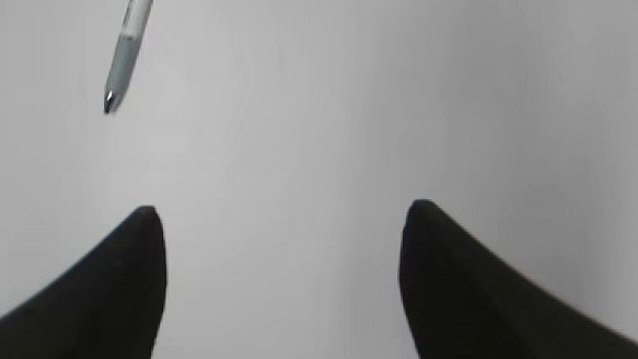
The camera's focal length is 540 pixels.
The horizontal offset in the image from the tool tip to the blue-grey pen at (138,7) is 0.089 m left.
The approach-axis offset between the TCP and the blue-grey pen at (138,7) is 0.251 m.
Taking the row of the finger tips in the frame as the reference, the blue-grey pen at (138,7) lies above it.
